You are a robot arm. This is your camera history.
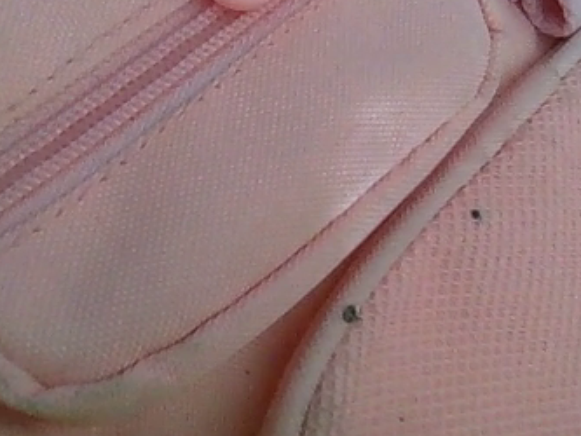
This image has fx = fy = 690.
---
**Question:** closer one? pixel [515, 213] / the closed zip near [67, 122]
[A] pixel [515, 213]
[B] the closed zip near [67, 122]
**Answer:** [B] the closed zip near [67, 122]

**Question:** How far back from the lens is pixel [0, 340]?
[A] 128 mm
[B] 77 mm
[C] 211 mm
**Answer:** [B] 77 mm

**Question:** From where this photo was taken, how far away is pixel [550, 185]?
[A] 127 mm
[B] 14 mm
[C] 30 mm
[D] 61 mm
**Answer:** [A] 127 mm

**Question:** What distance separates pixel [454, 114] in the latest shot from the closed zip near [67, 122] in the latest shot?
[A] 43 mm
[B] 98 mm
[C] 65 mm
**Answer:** [C] 65 mm

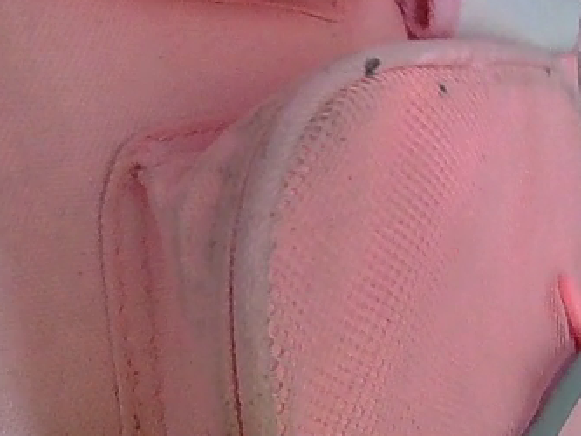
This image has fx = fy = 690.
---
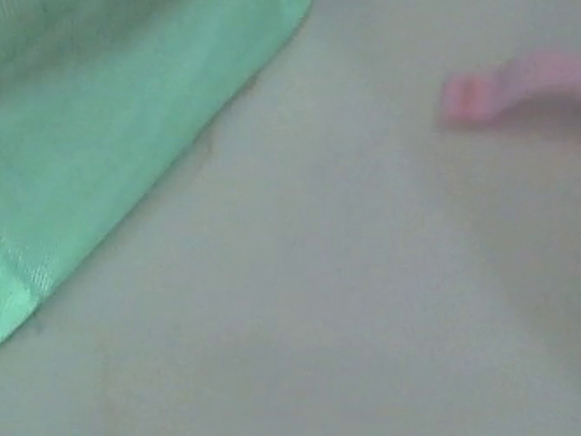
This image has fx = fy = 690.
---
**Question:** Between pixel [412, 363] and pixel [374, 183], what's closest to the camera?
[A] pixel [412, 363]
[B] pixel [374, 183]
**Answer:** [A] pixel [412, 363]

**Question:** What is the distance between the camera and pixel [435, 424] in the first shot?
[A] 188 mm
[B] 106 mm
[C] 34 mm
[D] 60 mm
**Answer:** [B] 106 mm

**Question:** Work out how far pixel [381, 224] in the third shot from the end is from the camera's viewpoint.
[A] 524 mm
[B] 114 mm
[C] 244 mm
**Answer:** [B] 114 mm

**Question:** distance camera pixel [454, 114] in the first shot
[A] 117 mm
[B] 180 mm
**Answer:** [A] 117 mm

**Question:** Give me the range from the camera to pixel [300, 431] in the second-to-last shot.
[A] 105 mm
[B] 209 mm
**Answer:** [A] 105 mm

